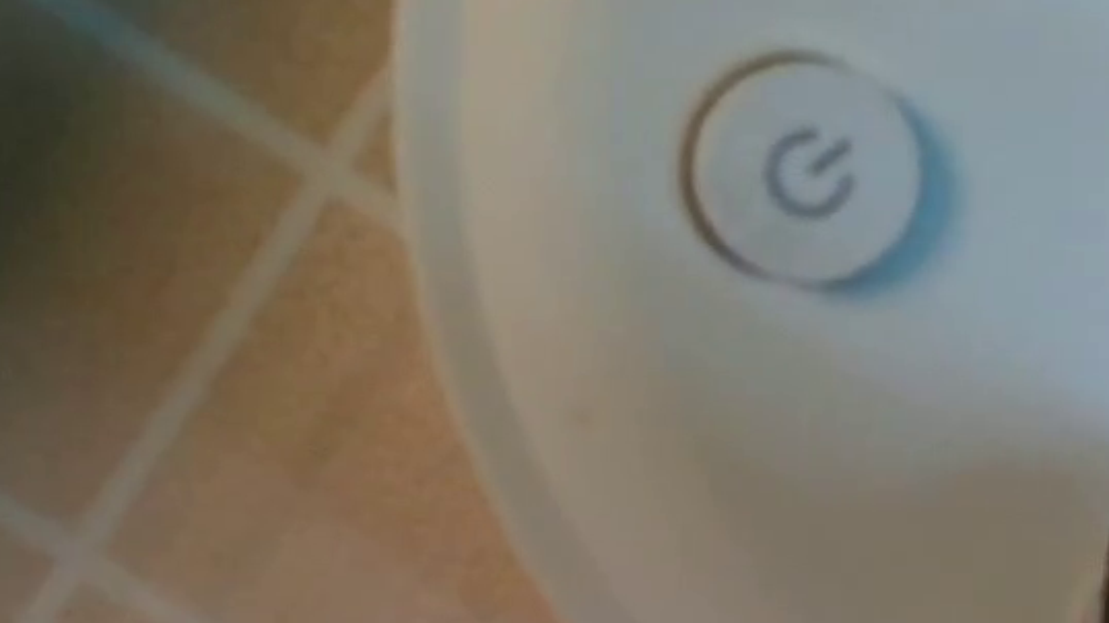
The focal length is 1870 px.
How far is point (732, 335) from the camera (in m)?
0.124
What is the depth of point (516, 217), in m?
0.125
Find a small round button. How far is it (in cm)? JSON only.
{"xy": [809, 151], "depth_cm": 12.1}
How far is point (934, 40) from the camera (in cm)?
12.2
